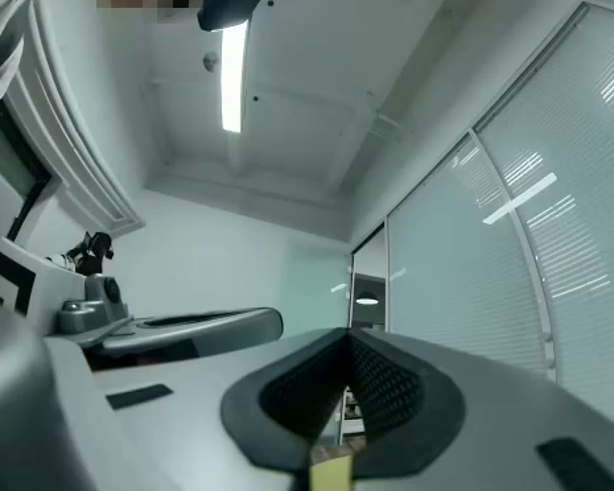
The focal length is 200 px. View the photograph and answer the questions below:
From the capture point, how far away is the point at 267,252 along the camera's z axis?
86.44 inches

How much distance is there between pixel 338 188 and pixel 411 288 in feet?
6.090

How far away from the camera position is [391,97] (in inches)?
60.17

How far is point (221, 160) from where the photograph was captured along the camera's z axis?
99.03 inches

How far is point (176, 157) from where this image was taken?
2.413 meters

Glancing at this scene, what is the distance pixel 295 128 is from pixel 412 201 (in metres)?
1.538

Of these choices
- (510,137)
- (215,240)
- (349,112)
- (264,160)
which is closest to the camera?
(510,137)

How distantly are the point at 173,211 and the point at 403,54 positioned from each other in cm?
280.2

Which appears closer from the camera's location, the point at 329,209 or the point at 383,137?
the point at 383,137

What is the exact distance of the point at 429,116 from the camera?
3.975 ft

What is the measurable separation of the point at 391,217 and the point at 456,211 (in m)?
0.709

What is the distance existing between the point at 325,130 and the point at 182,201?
6.006 ft

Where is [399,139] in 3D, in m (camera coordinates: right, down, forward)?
(0.876, -1.053, 1.649)

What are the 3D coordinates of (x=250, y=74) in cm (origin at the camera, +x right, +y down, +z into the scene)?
(-63.1, -162.4, 156.8)

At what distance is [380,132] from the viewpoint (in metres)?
1.839

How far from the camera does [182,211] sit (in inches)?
85.45

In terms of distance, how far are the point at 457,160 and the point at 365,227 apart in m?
1.222

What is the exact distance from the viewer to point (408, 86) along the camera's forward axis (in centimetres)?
139.0

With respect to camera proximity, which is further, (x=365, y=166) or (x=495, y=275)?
(x=365, y=166)

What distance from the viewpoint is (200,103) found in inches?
71.91

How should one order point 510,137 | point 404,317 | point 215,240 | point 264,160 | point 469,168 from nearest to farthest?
point 510,137, point 469,168, point 404,317, point 215,240, point 264,160

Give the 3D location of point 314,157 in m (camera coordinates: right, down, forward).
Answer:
(0.072, -1.089, 2.348)
